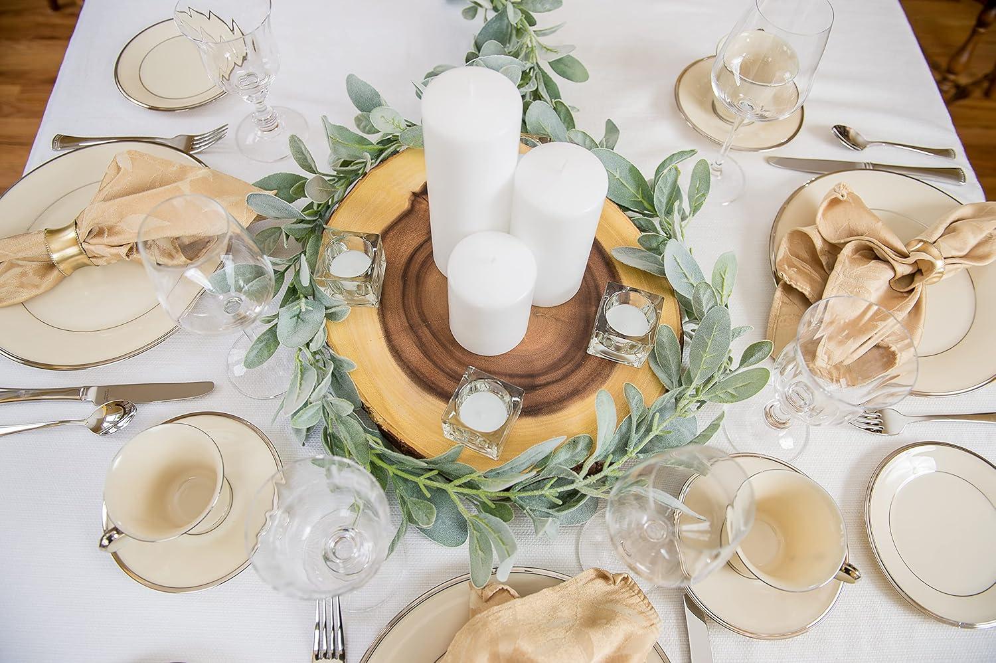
Check whether the width of the tall white pillar candle located at 468,155 is under 55mm.
No
Longest side of the dinner knife located at 866,167 — how long? Reply in plain English.
Measured end to end, the dinner knife located at 866,167 is approximately 215mm.
What distance is there between the dinner fork located at 175,141 and the ivory dinner plate located at 449,617? Reply in plain English.
The vector from the dinner fork located at 175,141 to the ivory dinner plate located at 449,617 has a length of 564mm.
Tell me how wide the stemmed water goblet located at 213,281 is. Reply in plain English.
Width-wise, the stemmed water goblet located at 213,281 comes in at 92mm.
